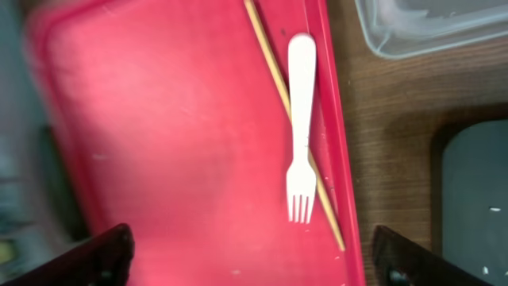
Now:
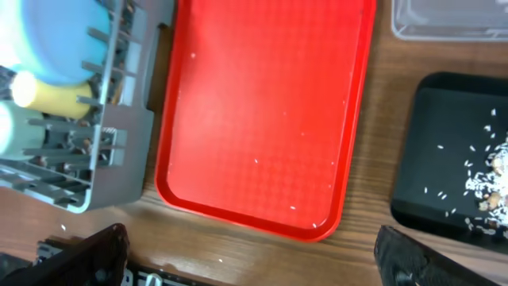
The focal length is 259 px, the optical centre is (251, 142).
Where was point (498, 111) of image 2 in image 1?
out of view
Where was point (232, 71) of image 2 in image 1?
[156, 164]
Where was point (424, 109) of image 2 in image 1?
[452, 158]
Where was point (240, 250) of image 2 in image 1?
out of view
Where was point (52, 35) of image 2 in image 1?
out of view
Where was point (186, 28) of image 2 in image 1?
[72, 120]
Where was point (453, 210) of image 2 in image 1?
out of view
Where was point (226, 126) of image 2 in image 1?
[181, 236]
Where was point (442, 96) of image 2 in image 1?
[479, 133]
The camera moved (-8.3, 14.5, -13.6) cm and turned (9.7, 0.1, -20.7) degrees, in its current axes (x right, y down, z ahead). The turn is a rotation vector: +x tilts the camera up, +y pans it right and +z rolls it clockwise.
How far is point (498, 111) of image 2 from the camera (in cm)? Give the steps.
Same point in image 1: out of view, so can't triangulate
Depth ≈ 30.7 cm
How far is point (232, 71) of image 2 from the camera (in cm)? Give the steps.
Same point in image 1: (156, 164)
Lens distortion: small
Corrected for the turn = (156, 164) rotated by (-9.7, -0.1, 20.7) degrees = (144, 172)
Disparity in y = 172 - 71 = 101 px
Pixels from centre = 172 - 142 = 30 px
Depth = (focal length * move down - pixels from centre * move ahead) / disparity = (259 * 14.5 - 30 * (-13.6)) / 101 = (3755.5 - (-408)) / 101 = 4163.5 / 101 = 41.2 cm
